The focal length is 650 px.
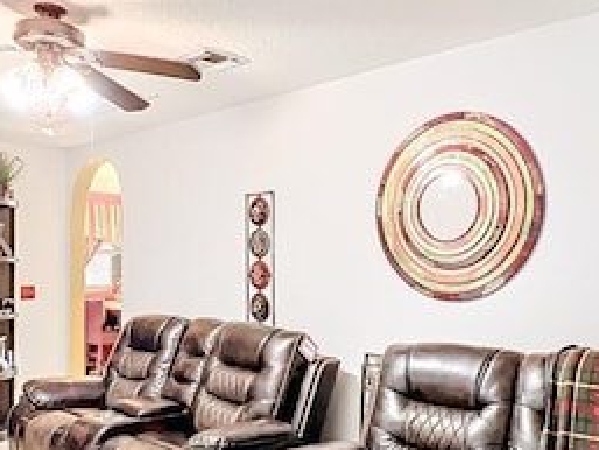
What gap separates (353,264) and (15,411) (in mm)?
2429

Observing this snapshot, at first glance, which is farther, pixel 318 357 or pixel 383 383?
pixel 318 357

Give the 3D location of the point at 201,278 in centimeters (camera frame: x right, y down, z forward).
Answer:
(-69, 40, 462)

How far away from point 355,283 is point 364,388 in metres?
0.58

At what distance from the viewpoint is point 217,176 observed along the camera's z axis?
14.9ft

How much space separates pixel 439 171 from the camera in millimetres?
3279

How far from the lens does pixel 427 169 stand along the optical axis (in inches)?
131

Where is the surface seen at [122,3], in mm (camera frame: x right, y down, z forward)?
(-704, -869, 2705)

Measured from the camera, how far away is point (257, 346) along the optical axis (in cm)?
363

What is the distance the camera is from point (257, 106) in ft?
14.2

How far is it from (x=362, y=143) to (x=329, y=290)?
85cm

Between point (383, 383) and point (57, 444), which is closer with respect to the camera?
point (383, 383)

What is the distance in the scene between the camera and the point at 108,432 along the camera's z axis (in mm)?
3494

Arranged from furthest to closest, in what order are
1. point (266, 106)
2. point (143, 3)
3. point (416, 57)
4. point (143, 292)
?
point (143, 292)
point (266, 106)
point (416, 57)
point (143, 3)

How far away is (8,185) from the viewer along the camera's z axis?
543 centimetres

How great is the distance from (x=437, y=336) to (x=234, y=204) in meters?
1.75

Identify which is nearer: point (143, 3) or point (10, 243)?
point (143, 3)

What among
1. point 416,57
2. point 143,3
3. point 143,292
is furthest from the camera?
point 143,292

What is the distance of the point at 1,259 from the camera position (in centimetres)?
533

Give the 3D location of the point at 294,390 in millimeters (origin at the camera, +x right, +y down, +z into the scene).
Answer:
(-22, 889, 3395)

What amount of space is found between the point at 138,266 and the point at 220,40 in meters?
2.52

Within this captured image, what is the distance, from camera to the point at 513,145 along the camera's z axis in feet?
9.91

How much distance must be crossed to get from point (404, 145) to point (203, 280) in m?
1.86
